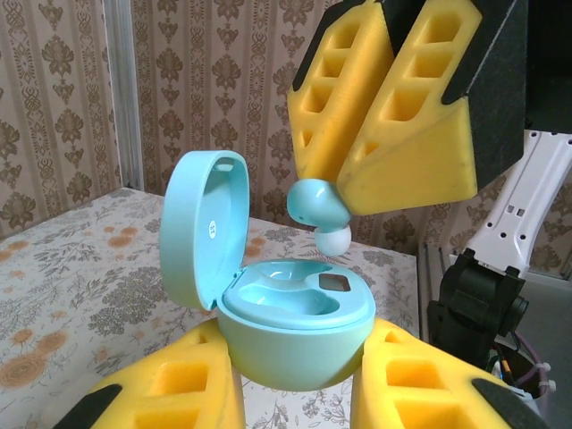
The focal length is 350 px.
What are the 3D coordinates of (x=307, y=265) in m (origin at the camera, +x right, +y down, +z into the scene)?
(0.005, 0.015, 0.106)

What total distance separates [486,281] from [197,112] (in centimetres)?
67.3

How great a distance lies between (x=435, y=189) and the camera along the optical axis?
0.323 feet

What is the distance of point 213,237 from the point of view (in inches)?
4.16

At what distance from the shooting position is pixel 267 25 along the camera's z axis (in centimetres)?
68.2

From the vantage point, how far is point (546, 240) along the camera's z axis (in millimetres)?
678

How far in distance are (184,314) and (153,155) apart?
533 millimetres

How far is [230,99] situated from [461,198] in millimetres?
730

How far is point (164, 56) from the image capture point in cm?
77.3

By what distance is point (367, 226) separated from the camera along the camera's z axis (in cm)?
77.7

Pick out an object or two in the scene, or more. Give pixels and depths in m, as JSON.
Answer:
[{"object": "teal charging case", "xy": [295, 335], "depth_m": 0.069}]

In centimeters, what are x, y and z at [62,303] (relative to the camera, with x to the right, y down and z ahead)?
(-31.6, 12.3, 48.0)

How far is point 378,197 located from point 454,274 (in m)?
0.360

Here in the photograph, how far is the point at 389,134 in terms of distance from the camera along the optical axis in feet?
0.302

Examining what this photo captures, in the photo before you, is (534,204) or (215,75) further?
(215,75)

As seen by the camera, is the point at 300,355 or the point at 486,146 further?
the point at 486,146

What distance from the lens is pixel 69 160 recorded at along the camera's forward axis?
74.2 cm
